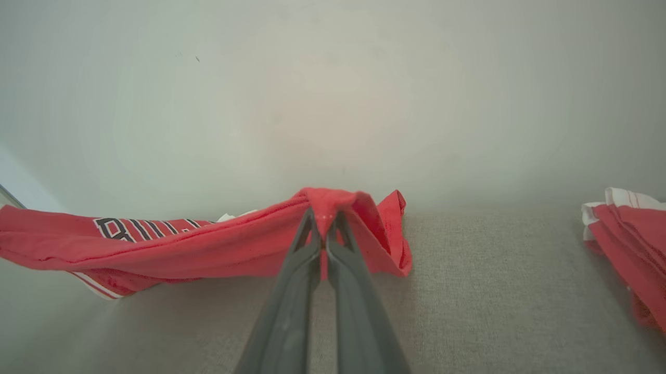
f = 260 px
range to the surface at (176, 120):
50.5cm
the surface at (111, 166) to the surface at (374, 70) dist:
71.8cm
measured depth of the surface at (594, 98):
30.4cm
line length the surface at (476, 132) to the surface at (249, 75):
36.5cm
